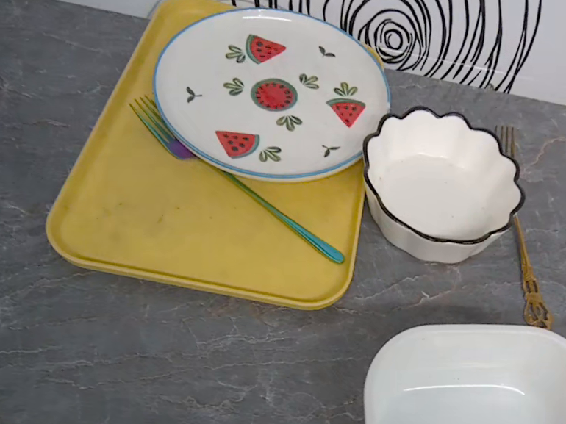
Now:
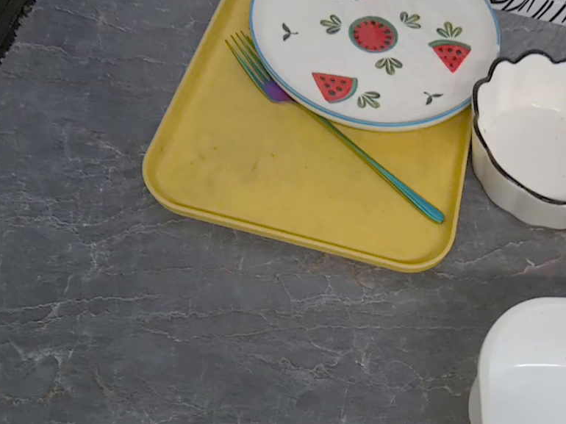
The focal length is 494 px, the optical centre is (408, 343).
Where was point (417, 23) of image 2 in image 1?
[315, 83]
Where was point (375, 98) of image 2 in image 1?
[276, 152]
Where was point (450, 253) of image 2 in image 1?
[350, 290]
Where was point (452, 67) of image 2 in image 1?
[348, 122]
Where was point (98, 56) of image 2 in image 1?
[2, 121]
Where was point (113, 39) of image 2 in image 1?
[18, 105]
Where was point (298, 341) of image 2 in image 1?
[204, 380]
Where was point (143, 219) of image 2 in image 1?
[48, 274]
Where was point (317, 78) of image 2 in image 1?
[221, 136]
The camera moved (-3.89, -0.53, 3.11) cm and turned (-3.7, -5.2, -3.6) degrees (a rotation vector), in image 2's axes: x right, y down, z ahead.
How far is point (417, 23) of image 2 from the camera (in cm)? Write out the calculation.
Match in image 1: (315, 83)
Lens distortion: small, but non-square pixels can throw off triangulation
Depth ≈ 43.2 cm
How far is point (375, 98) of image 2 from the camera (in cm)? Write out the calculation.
Match in image 1: (276, 152)
Lens distortion: small, but non-square pixels can throw off triangulation
Depth ≈ 39.5 cm
